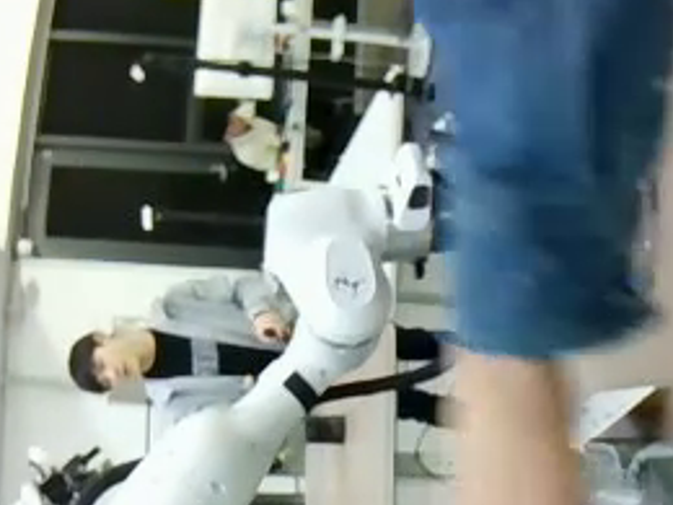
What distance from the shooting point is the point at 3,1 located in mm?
5261

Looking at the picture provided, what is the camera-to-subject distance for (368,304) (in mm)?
1014

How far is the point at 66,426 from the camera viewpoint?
4.965m

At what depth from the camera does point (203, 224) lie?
5257mm

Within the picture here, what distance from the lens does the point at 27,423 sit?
4.962 m

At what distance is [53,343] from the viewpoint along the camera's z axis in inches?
200.06

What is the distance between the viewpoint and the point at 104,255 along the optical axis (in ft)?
17.062

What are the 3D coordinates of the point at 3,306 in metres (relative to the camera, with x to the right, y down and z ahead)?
(-1.891, 0.271, 5.115)

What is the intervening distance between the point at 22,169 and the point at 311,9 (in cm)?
187.5

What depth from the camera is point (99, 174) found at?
5302 millimetres

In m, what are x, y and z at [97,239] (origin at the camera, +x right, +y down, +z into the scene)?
(-1.353, -0.092, 5.210)

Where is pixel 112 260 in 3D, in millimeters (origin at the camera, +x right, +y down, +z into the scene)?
(-1259, 26, 5196)

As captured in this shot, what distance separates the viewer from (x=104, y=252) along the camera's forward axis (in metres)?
5.202
